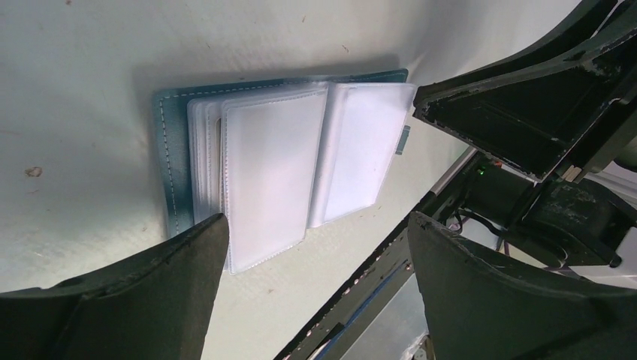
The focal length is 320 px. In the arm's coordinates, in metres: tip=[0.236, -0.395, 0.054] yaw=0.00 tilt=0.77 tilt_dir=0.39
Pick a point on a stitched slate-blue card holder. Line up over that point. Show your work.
Stitched slate-blue card holder: pixel (171, 100)
Going straight down, the gripper lands at: (279, 192)
Error right in the image ≈ -0.036 m
Error up in the image ≈ 0.055 m
Image right, in the arm's axes = (cos(yaw), sin(yaw)) = (cos(0.00), sin(0.00)) = (1.000, 0.000)
Image up, in the arm's axes = (-sin(yaw), cos(yaw)) = (0.000, 1.000)
Move = error right × image right + error up × image up = -0.036 × (1.000, 0.000) + 0.055 × (0.000, 1.000) = (-0.036, 0.055) m
Target = tip + move = (0.236, -0.395) + (-0.036, 0.055) = (0.200, -0.340) m
Distance to move = √((-0.036)² + 0.055²) = 0.066 m
Lined up before moving (within 0.02 m)? 0.066 ≥ 0.02, so no
